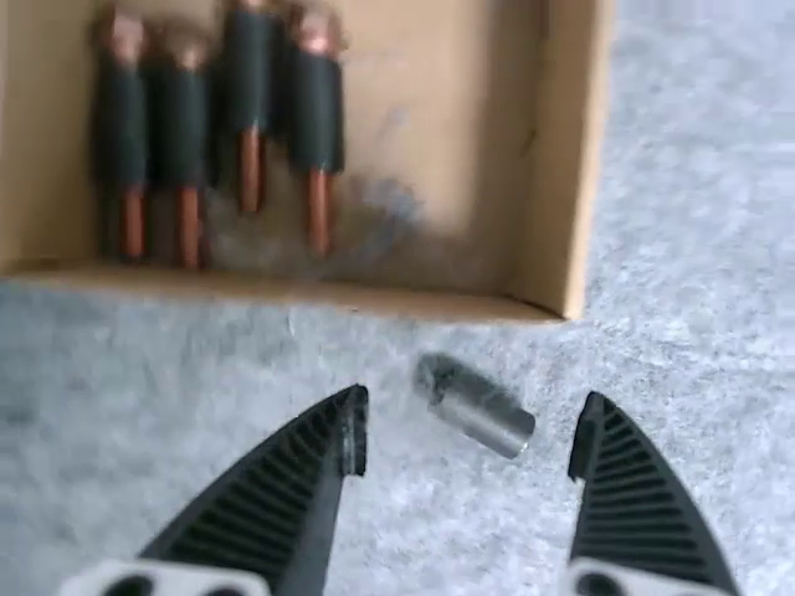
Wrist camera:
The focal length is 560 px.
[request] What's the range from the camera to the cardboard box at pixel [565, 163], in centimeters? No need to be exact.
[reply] 16 centimeters.
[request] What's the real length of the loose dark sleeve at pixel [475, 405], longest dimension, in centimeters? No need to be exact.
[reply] 5 centimeters.
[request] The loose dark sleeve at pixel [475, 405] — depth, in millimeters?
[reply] 188 millimeters.
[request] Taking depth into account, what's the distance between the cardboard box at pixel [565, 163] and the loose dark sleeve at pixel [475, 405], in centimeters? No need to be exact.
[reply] 8 centimeters.
